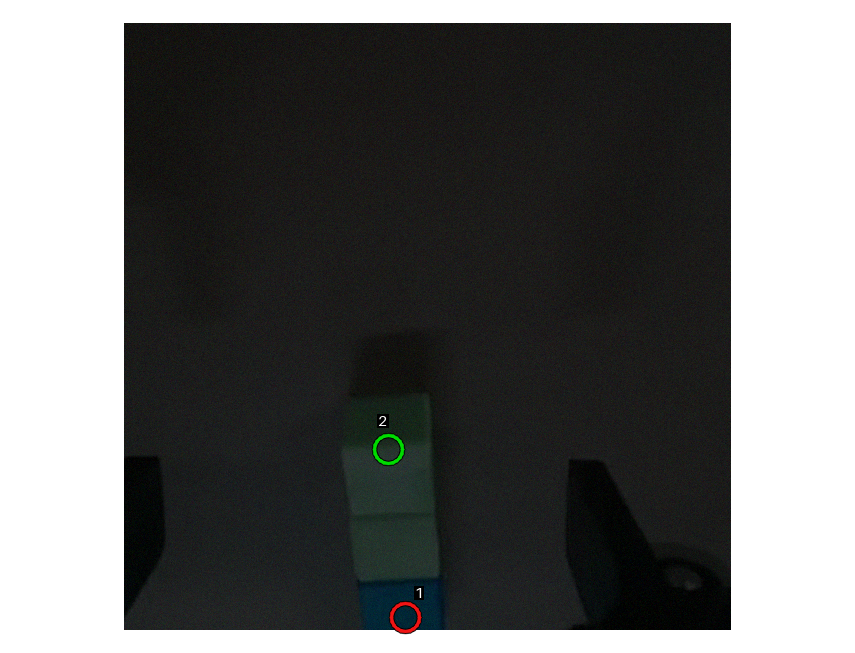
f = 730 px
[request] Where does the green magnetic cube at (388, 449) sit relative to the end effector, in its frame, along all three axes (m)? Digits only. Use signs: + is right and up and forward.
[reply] 0.004, 0.004, 0.004
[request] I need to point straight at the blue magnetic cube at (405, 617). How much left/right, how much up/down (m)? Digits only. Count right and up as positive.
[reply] 0.007, -0.045
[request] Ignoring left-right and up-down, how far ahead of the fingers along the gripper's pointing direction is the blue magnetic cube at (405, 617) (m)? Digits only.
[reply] 0.016
